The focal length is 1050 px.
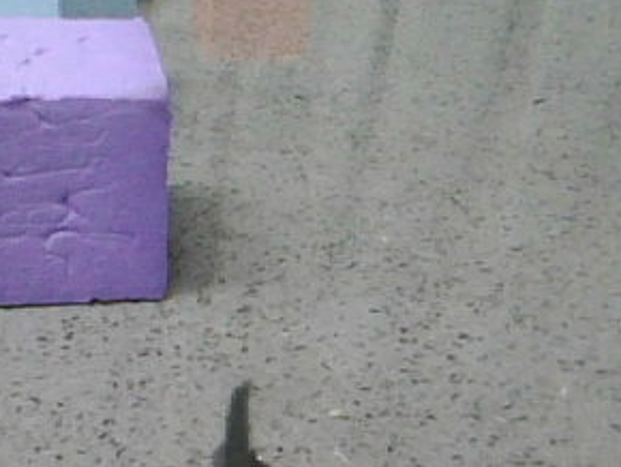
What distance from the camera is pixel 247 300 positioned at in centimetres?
28.2

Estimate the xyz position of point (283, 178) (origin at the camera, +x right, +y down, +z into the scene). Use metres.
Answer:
(-0.009, -0.018, 0.350)

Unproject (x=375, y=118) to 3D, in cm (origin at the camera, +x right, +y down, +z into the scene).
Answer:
(2.4, -4.3, 40.1)

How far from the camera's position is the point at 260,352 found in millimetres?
262

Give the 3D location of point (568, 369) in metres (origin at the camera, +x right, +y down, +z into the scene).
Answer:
(0.063, 0.034, 0.269)

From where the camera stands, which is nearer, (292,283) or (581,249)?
(292,283)

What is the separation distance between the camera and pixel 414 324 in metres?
0.280

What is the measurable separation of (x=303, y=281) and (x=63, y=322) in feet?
0.224

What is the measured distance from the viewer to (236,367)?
0.256m

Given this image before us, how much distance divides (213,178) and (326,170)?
39 millimetres

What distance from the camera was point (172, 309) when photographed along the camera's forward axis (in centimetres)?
27.4

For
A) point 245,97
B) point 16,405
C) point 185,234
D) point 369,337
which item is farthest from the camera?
point 245,97

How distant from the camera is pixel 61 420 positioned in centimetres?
23.1

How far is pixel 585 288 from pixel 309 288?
0.077 metres

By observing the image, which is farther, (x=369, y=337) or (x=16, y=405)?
(x=369, y=337)

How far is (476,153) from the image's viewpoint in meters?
0.381

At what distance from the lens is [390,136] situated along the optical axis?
38.8 cm

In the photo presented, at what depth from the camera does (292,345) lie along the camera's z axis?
26.5 cm

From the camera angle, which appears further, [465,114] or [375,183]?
[465,114]

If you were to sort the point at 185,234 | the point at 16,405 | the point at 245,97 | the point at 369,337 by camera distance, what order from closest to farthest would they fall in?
the point at 16,405, the point at 369,337, the point at 185,234, the point at 245,97

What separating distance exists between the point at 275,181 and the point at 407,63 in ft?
0.444

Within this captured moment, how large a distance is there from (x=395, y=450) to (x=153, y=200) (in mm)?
86

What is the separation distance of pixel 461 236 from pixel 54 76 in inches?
5.29
